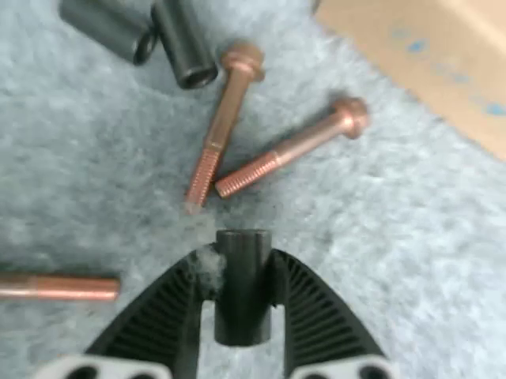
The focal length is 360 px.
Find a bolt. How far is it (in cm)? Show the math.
Location: (349, 120)
Opposite edges: (215, 185), (366, 110)
Size in the image = sqrt((366 - 215)^2 + (185 - 110)^2) = 169 px
Actual size ≈ 7.2 cm
Distance from the camera = focal length * actual size / size in the image = 360 * 7.2 / 169 = 15.3 cm
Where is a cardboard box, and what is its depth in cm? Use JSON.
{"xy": [439, 47], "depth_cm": 13.9}
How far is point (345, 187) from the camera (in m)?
0.163
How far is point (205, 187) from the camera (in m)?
0.145
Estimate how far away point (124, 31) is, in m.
0.137
